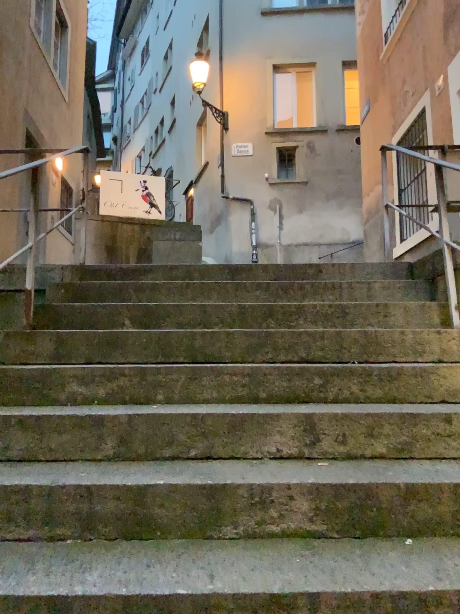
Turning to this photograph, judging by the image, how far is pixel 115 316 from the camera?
2852mm

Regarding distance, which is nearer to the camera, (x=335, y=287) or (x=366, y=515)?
(x=366, y=515)

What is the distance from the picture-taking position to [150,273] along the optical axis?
11.7 ft

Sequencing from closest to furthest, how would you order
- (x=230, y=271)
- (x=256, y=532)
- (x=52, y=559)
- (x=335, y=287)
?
1. (x=52, y=559)
2. (x=256, y=532)
3. (x=335, y=287)
4. (x=230, y=271)

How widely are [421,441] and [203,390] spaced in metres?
0.85

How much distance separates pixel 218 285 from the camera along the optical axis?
3.35m

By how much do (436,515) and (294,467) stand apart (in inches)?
17.0

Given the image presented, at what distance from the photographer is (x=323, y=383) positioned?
2.14 m

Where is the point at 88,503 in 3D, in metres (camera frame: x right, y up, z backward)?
(-0.41, -0.59, -1.48)

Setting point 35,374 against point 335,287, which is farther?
point 335,287

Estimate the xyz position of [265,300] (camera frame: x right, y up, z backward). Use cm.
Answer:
(22, 0, -308)

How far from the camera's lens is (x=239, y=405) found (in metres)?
1.97

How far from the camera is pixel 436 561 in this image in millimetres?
1316

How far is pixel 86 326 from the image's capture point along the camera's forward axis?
8.96ft

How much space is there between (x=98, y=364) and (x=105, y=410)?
49cm

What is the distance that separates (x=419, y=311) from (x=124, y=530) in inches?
82.9

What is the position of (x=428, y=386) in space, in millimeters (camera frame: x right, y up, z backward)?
(826, -354, -2100)

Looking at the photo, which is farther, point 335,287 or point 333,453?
point 335,287

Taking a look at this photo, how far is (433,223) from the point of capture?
350 cm

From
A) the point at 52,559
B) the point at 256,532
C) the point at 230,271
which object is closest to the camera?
the point at 52,559

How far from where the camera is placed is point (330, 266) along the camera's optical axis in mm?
3391

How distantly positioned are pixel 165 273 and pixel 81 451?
1.93m

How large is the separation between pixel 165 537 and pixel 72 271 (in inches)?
99.5
